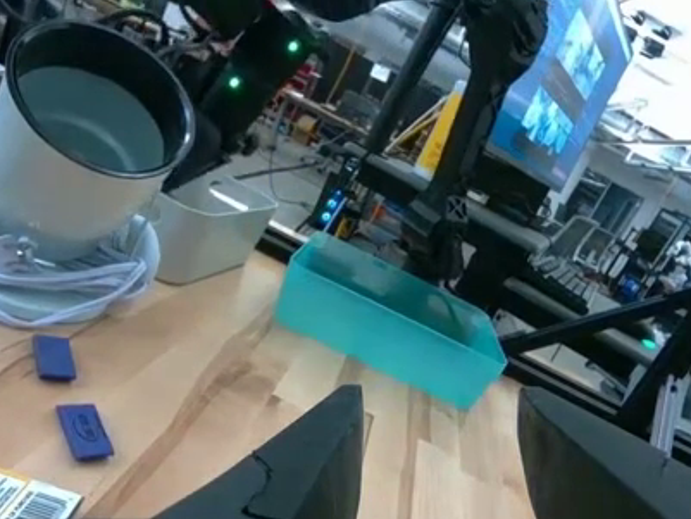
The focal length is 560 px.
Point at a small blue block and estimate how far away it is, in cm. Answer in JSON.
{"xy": [81, 425], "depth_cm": 29.7}
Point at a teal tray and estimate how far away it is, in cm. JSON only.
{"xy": [357, 304], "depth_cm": 56.6}
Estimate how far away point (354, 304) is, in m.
0.567
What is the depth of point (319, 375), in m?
0.498
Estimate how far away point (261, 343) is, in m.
0.509
